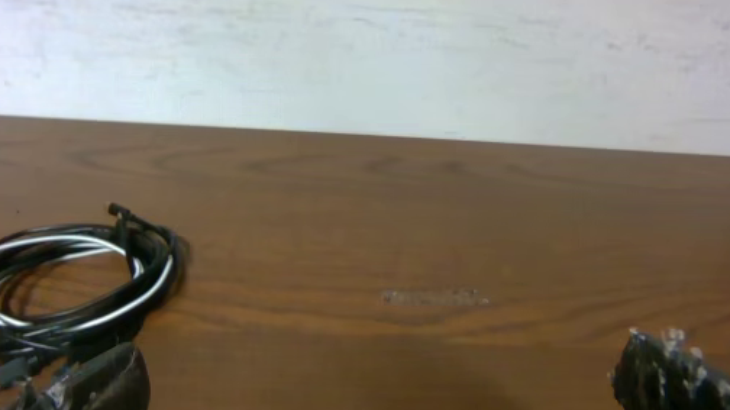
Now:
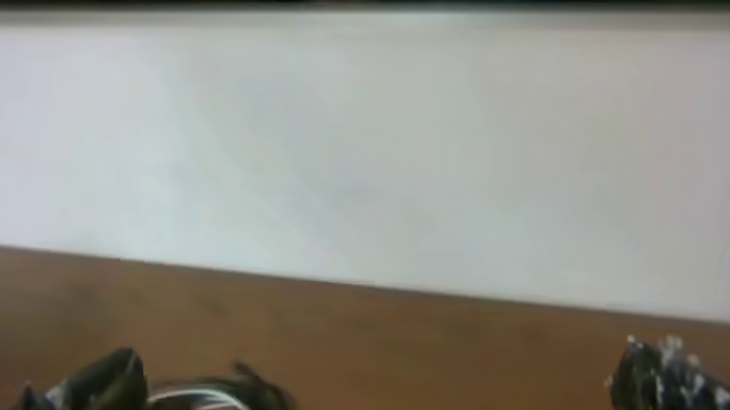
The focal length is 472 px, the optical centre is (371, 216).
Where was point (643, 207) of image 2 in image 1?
[568, 35]
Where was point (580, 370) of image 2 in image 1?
[498, 198]
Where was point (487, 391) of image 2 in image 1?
[402, 221]
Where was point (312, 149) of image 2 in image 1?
out of view
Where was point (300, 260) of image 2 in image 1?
[193, 108]
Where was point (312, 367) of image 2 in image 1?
[206, 209]
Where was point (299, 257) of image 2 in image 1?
[191, 104]
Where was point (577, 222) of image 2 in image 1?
[499, 53]
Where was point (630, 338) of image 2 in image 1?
[548, 169]
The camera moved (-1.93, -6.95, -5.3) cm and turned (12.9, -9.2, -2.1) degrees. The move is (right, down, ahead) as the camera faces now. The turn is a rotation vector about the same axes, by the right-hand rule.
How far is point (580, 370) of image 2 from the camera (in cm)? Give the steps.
Same point in image 1: (498, 198)
Lens distortion: small
Corrected for the turn = (498, 198) rotated by (-12.9, 9.2, 2.1) degrees = (586, 314)
Shift in y = 314 - 370 = -56 px
Pixels from centre = 314 - 216 = 98 px
Depth = (focal length * move down - pixels from centre * move ahead) / shift = (472 * (-6.95) - 98 * (-5.3)) / (-56) = (-3280.4 - (-519.4)) / (-56) = -2761 / (-56) = 49.3 cm
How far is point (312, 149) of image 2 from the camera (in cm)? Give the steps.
Same point in image 1: out of view, so can't triangulate
Depth by eye: about 64.7 cm
